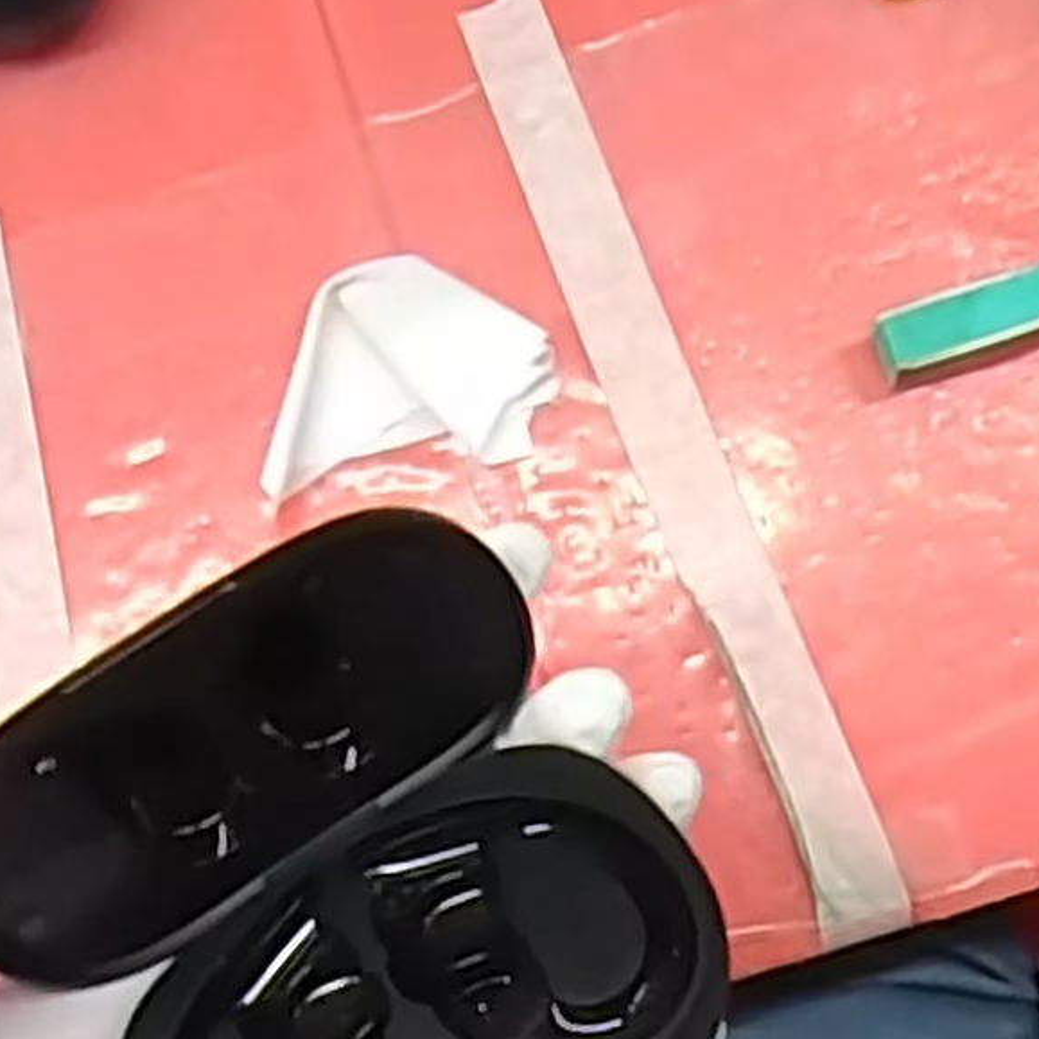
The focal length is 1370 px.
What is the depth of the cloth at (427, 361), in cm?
29.9
